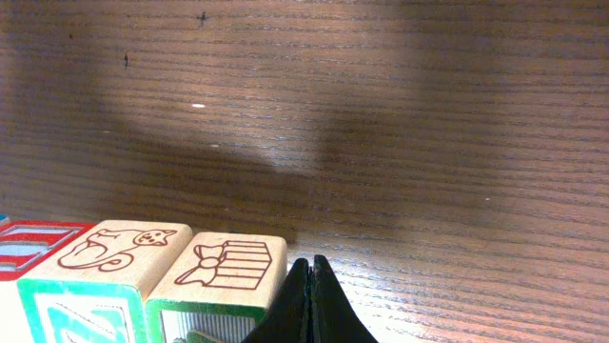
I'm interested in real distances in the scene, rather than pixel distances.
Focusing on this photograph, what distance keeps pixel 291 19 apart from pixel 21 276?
0.12 metres

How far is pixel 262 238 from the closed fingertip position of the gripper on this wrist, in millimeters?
19

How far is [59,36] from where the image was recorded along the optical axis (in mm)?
134

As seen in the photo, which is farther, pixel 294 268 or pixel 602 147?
pixel 602 147

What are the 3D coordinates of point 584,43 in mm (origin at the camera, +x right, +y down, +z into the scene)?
(96, -43, 104)

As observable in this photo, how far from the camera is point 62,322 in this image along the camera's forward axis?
79mm

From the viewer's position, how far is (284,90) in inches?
4.74

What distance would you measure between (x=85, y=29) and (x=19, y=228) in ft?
0.28

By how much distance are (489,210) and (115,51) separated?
162 millimetres

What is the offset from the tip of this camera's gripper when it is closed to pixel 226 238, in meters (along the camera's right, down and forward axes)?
(-0.024, -0.013, 0.006)

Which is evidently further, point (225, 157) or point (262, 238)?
point (225, 157)

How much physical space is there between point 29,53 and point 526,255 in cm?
22.1

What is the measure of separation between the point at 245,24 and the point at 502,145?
10.7cm

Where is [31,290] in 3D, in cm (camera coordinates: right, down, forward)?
(-6.9, 3.1, 7.8)

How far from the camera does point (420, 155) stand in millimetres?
114

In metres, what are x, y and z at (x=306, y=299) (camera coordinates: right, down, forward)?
(0.001, 0.031, 0.074)

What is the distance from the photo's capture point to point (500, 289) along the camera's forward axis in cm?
11.3

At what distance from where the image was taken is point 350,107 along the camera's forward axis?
0.384ft

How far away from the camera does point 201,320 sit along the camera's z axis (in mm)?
76

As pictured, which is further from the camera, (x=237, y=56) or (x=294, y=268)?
(x=237, y=56)

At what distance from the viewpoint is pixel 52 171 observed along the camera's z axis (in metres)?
0.14

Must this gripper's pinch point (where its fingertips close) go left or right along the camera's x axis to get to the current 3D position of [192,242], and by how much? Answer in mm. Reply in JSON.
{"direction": "left", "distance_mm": 35}

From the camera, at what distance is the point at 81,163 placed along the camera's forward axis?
136 millimetres

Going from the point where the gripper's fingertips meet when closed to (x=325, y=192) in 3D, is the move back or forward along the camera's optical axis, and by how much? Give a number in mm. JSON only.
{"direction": "forward", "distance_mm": 26}

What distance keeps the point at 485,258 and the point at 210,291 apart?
9.7 cm
